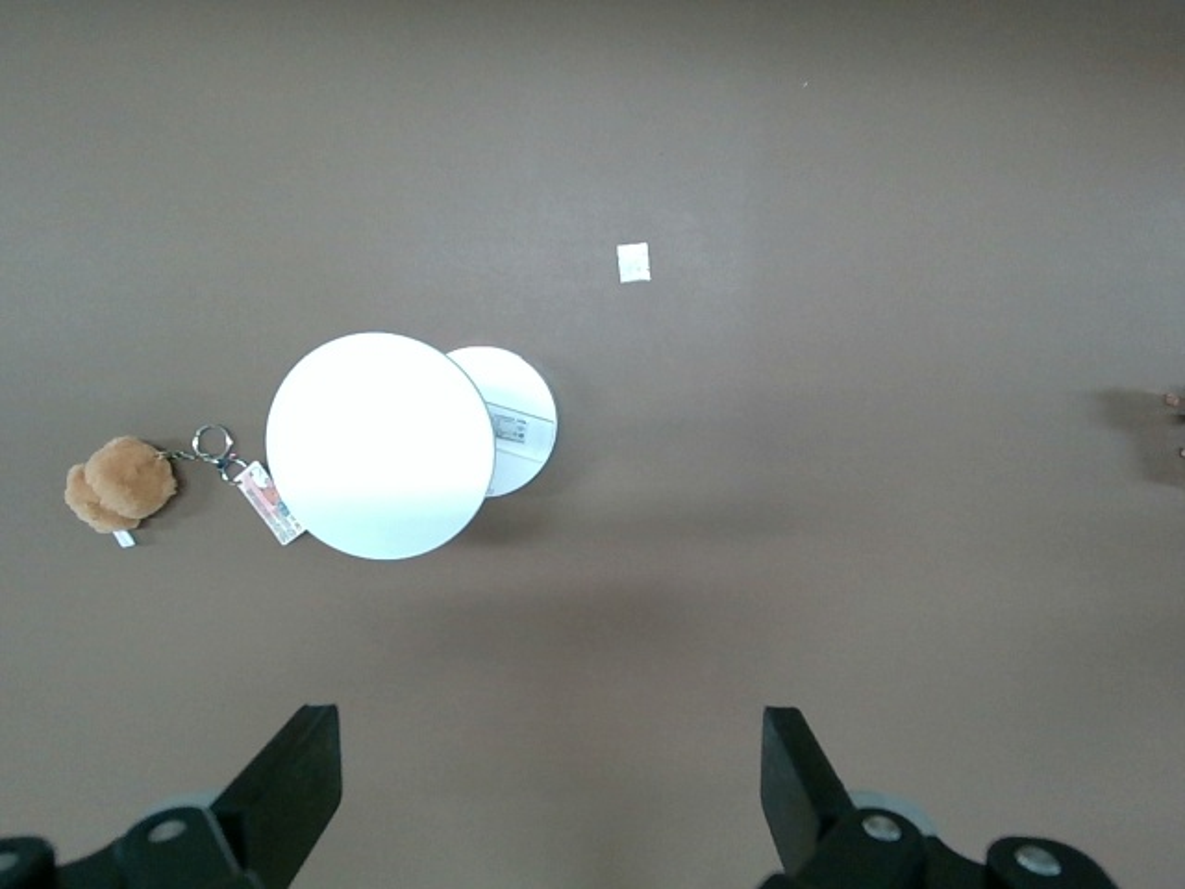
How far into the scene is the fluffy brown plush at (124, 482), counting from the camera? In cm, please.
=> That's 55.2 cm.
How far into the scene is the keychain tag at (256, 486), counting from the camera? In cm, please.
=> That's 59.2 cm.
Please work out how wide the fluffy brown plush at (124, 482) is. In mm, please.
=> Roughly 77 mm.
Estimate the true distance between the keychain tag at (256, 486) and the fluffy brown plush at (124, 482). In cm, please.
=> I get 9.3 cm.
